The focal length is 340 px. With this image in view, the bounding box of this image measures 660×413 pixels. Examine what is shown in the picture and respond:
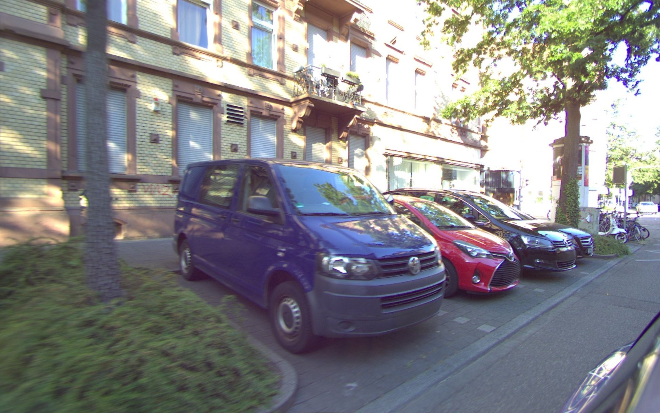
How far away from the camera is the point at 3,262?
3689mm

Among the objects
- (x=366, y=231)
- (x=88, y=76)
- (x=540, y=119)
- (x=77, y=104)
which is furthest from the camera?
(x=540, y=119)

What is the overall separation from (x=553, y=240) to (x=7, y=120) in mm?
11199

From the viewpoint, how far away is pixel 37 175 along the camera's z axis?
24.6ft

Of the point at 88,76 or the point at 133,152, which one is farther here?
the point at 133,152

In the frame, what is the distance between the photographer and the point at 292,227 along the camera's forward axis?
333 cm

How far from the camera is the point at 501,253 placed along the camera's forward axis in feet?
16.9

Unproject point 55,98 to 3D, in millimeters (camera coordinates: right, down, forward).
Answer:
(-6087, -2254, 7702)

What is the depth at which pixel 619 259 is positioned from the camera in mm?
8862

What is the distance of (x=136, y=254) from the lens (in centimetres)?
667

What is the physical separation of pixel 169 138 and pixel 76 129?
2.08m

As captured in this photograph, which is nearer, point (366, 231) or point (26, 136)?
point (366, 231)

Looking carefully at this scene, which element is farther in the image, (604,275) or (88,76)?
(604,275)

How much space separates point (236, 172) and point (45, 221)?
585 centimetres

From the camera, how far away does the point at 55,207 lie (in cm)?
765

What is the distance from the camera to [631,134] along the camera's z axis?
61.7 metres

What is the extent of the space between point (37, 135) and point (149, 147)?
229 cm

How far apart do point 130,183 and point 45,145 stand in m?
1.87

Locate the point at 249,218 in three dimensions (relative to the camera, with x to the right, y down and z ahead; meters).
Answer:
(-0.89, 0.17, 3.98)

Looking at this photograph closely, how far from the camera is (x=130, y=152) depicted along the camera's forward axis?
883cm

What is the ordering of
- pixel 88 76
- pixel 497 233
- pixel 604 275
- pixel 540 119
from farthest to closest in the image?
pixel 540 119
pixel 604 275
pixel 497 233
pixel 88 76

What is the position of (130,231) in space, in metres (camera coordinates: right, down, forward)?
(-5.01, 0.70, 8.76)

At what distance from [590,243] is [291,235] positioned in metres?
8.34
